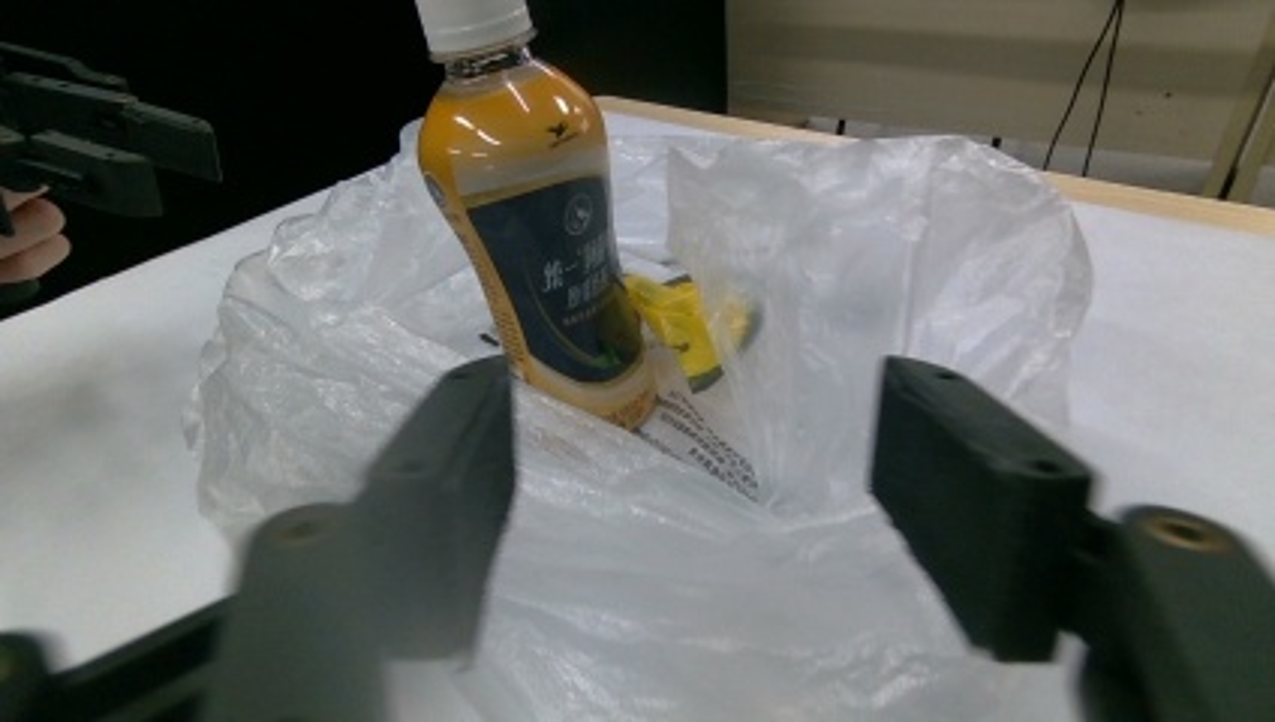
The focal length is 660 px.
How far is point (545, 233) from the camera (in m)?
0.20
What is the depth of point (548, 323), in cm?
21.9
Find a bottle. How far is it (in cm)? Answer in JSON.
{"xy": [515, 163], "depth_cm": 18.5}
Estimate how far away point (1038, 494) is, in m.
0.07
